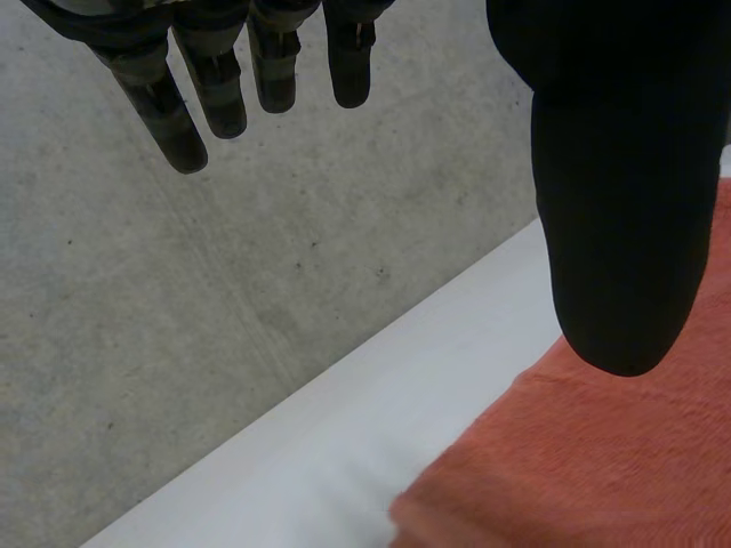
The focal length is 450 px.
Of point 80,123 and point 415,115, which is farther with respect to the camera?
point 415,115

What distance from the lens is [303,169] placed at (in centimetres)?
67.5

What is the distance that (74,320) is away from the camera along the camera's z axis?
0.537 meters

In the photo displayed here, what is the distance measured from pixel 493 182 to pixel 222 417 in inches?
23.80

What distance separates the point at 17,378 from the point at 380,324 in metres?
0.466

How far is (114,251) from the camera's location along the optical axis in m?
0.561

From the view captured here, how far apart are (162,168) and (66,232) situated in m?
0.140

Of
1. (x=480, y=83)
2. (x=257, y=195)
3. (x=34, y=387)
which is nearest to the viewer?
(x=34, y=387)

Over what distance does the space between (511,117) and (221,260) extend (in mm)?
606

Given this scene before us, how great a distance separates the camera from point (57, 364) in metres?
0.526

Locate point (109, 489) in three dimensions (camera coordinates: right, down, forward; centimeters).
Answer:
(-31.0, 25.5, 53.5)

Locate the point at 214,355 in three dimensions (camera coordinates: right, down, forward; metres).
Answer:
(-0.204, 0.104, 0.598)

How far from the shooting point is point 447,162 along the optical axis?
78.5 cm

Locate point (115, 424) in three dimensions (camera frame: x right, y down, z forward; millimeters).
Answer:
(-307, 179, 545)

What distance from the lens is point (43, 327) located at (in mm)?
524

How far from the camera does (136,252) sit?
22.50 inches

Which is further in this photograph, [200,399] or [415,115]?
[415,115]

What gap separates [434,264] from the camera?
2.476 feet

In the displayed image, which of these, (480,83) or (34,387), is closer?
(34,387)

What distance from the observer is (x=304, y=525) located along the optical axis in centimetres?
35.6

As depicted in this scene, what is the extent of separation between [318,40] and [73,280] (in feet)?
1.636

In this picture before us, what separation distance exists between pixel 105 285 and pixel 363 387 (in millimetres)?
343

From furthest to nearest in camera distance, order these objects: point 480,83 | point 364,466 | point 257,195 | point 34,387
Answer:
point 480,83, point 257,195, point 34,387, point 364,466
